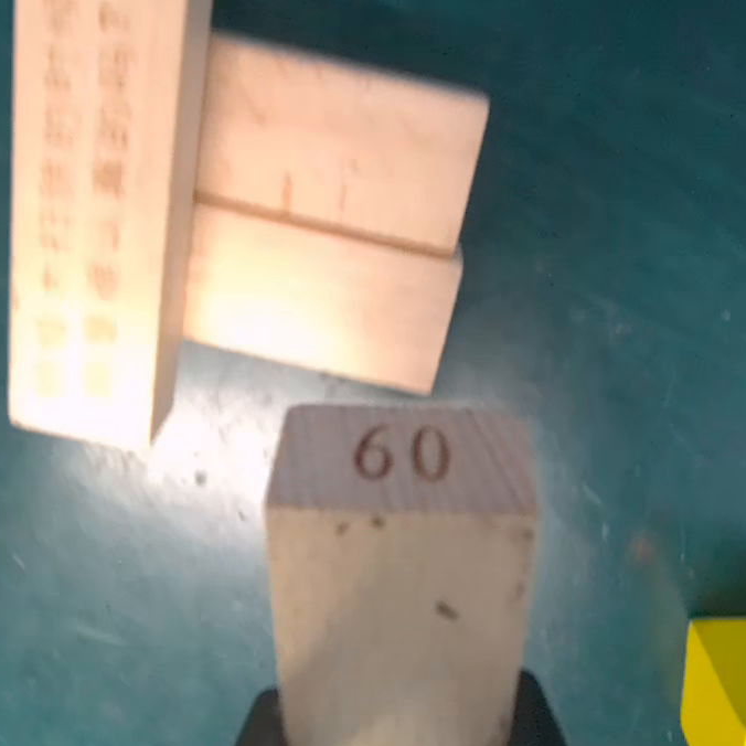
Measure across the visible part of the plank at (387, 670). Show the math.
Physical span ≈ 2.2 cm
Edges: (278, 663), (517, 680)
Apparent span = √((517 - 278)² + (680 - 663)²) = 240 px
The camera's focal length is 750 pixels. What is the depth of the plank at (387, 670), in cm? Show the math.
Distance = focal length × physical span / apparent span = 750 × 2.2 / 240 = 6.9 cm
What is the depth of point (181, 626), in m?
0.17
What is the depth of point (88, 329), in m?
0.12
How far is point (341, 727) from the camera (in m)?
0.07
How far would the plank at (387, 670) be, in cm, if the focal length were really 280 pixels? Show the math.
Distance = focal length × physical span / apparent span = 280 × 2.2 / 240 = 2.6 cm
